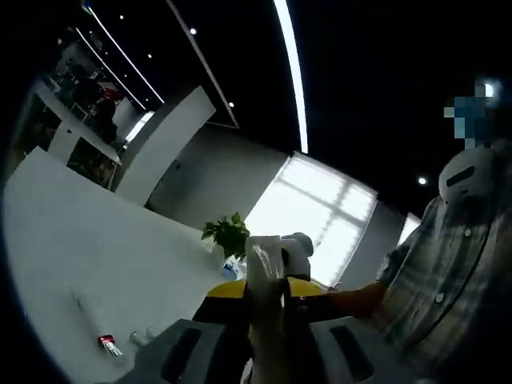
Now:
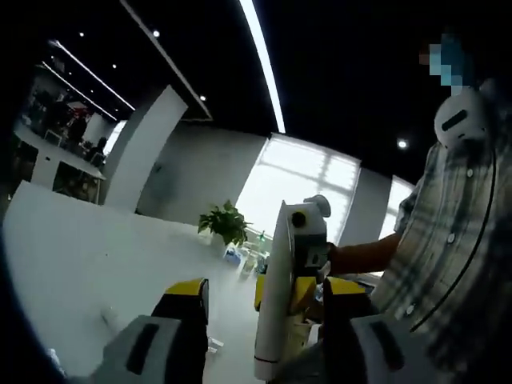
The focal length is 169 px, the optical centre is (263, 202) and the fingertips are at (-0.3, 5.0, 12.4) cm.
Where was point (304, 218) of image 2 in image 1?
[288, 256]
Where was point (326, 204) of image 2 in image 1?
[309, 244]
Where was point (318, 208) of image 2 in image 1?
[303, 247]
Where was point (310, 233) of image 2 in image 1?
[290, 272]
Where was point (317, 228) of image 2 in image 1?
[299, 268]
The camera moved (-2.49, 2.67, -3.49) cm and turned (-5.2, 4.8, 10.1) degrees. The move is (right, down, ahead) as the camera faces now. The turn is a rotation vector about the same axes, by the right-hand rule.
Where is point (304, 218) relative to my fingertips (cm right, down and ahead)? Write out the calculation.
Same point in image 1: (288, 256)
Lens distortion: too large to triangulate
Depth by eye ≈ 23.0 cm
Right of the camera = (x - centre x) × depth / focal length = (304 - 263) × 23.0 / 169 = 5.6 cm
Down from the camera = (y - centre y) × depth / focal length = (218 - 202) × 23.0 / 169 = 2.2 cm
From the fingertips = (right, down, depth) - fingertips = (5.6, 2.2, 23.0) - (-0.3, 5.0, 12.4) = (5.9, -2.8, 10.6) cm
Between the fingers? no
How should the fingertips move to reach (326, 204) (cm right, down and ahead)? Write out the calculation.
Same point in image 1: (309, 244)
Lens distortion: too large to triangulate
Depth by eye ≈ 24.8 cm
Right of the camera ≈ 9.6 cm
Down from the camera ≈ 0.3 cm
From the fingertips = (right, down, depth) - fingertips = (9.6, 0.3, 24.8) - (-0.3, 5.0, 12.4) = (9.9, -4.7, 12.4) cm
Between the fingers? no
